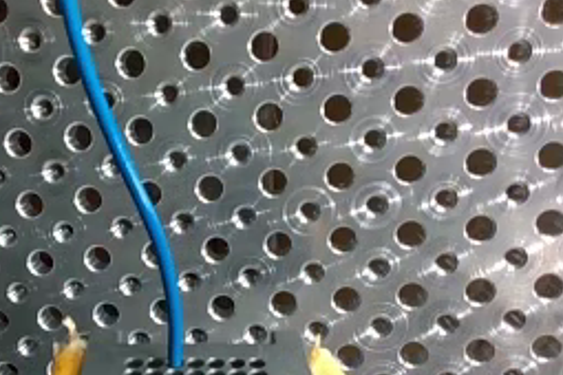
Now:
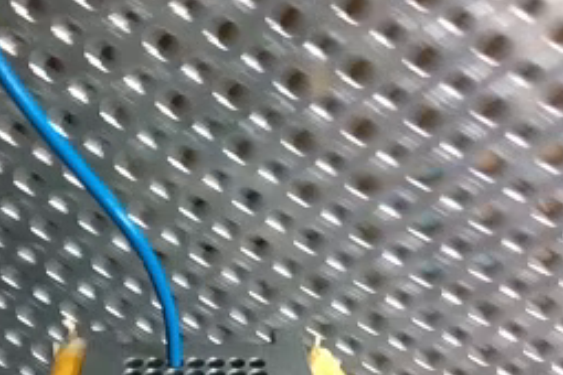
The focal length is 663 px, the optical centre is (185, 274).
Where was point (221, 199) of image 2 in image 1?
out of view
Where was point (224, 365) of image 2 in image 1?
on the gripper
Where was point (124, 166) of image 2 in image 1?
out of view
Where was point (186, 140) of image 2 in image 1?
out of view
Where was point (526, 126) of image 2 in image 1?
out of view
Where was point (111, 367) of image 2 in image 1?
on the gripper
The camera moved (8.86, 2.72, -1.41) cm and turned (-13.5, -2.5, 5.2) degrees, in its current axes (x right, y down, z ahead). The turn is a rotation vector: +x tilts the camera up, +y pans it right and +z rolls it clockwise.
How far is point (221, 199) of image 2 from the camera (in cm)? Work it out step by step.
Match in image 1: out of view, so can't triangulate
Depth by eye ≈ 24.3 cm
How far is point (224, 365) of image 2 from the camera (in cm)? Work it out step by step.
Match in image 1: it moves with the camera, so can't triangulate
Depth by eye ≈ 12.2 cm
